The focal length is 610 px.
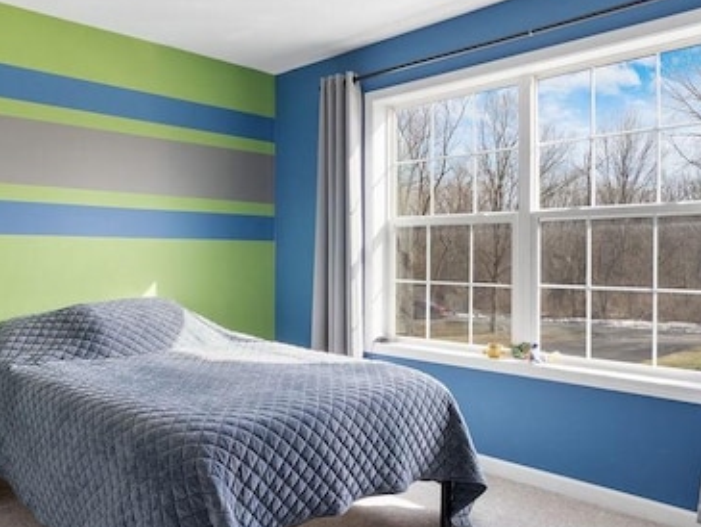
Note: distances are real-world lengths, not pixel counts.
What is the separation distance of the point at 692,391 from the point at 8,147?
136 inches

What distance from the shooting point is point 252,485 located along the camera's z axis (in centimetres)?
183

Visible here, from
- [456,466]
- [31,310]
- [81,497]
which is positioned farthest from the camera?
[31,310]

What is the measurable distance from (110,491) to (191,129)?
2672 mm

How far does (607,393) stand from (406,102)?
2.03 meters

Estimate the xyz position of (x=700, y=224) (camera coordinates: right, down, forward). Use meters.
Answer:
(1.53, -0.18, 2.95)

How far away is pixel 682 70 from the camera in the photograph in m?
3.00

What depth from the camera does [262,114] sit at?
4405mm

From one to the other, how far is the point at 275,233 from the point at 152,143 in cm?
116

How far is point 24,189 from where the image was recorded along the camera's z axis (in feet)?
10.3

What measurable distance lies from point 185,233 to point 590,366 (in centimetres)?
246

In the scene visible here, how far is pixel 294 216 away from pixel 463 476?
7.58ft

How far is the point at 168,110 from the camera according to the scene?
3.81 meters

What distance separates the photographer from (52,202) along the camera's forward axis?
3.26 meters

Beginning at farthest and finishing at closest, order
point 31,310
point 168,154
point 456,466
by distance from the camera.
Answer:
point 168,154 → point 31,310 → point 456,466

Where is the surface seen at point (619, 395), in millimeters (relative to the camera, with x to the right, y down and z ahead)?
(1210, 601, 2996)

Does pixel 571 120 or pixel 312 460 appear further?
pixel 571 120

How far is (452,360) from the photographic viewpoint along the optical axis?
3.55 metres

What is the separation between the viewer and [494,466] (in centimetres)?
341

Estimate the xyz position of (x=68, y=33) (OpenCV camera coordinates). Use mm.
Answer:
(-1617, -1315, 3320)

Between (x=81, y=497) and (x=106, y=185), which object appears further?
(x=106, y=185)

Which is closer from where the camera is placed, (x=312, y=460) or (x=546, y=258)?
(x=312, y=460)

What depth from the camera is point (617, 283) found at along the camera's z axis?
317 centimetres
